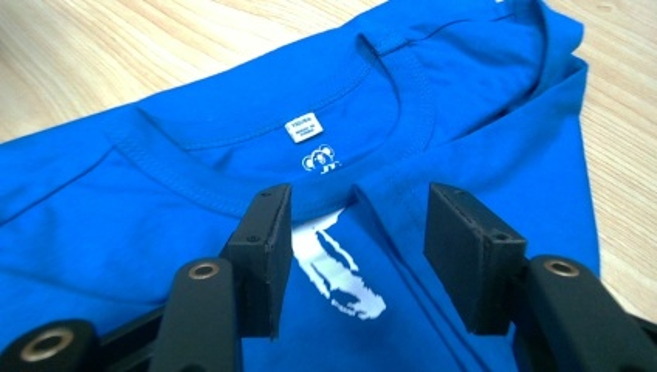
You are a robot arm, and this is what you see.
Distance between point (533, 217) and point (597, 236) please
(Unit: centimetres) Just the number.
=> 2.8
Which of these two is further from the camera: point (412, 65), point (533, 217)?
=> point (412, 65)
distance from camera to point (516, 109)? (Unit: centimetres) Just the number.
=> 15.7
